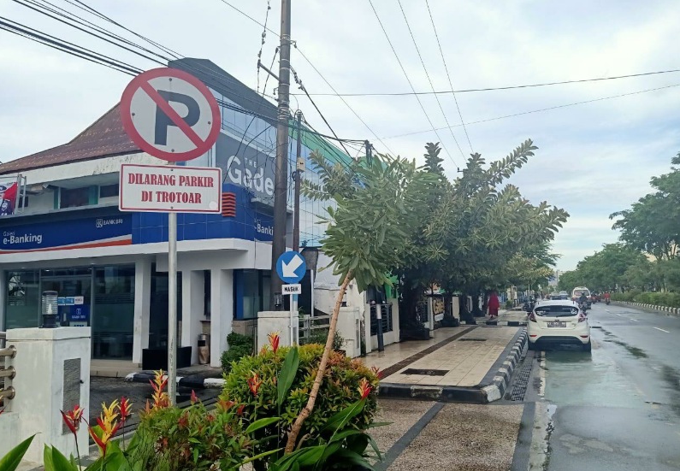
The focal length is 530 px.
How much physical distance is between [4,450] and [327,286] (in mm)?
11034

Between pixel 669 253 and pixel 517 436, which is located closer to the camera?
pixel 517 436

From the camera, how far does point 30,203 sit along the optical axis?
17.2 m

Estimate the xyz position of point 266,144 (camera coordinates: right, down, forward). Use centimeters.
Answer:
(-281, -346, 2031)

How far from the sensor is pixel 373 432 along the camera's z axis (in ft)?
21.7

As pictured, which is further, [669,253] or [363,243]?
[669,253]

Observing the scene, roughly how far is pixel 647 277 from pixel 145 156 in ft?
191

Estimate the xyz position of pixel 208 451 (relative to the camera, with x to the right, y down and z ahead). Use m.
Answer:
(-0.63, 1.03, 2.54)

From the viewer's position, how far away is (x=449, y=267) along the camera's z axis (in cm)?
1574

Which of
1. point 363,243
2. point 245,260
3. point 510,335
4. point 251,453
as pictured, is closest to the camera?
point 251,453

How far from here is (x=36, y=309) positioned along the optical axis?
15767mm

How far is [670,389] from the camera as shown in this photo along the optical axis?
9.31 metres

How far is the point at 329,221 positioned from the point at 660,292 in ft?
180

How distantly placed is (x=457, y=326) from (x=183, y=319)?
16.5 meters

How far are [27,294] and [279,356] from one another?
15.2 metres

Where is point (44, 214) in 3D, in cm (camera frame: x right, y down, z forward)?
(-855, -59, 1537)

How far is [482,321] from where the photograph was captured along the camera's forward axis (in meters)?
31.5

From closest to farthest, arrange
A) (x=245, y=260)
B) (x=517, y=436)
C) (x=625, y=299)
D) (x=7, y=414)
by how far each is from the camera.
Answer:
(x=7, y=414) → (x=517, y=436) → (x=245, y=260) → (x=625, y=299)

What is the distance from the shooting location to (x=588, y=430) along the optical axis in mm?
6663

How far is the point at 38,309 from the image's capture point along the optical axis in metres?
15.7

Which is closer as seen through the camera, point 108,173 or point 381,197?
point 381,197

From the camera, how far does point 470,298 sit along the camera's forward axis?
4085cm

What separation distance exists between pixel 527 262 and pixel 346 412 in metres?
22.8
